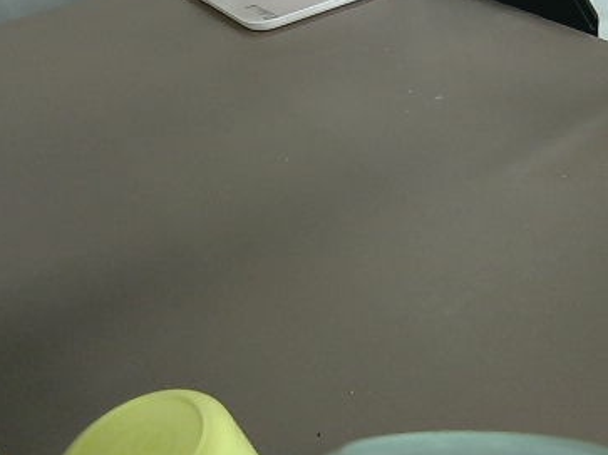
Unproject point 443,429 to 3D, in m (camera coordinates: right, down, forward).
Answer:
(0.075, 0.109, 0.421)

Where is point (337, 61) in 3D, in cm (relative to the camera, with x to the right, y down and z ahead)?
(3.7, -18.8, 86.4)

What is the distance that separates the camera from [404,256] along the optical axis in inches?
21.70

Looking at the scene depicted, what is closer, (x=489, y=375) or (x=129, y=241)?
(x=489, y=375)

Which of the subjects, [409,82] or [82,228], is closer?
[82,228]

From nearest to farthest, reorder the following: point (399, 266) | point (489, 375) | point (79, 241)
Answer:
1. point (489, 375)
2. point (399, 266)
3. point (79, 241)

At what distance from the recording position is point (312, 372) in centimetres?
47.8

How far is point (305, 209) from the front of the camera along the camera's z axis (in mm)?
626

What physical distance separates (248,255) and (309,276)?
0.060 metres

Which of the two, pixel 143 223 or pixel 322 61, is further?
pixel 322 61

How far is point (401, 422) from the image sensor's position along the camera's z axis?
0.432 m

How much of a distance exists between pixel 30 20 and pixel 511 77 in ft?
2.545

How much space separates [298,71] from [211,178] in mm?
221

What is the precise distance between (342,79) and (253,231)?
0.271 metres

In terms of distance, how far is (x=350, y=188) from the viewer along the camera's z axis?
0.641 metres

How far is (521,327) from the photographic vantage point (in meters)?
0.470

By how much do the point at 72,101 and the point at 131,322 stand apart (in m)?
0.431

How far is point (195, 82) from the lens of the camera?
0.883 meters

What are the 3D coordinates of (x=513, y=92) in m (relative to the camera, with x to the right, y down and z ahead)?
(0.200, -0.129, 0.721)

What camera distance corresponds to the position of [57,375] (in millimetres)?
525

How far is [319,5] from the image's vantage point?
0.998 metres

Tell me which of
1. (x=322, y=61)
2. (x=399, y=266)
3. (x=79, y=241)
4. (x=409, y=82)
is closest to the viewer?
(x=399, y=266)

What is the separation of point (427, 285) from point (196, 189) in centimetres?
25.3
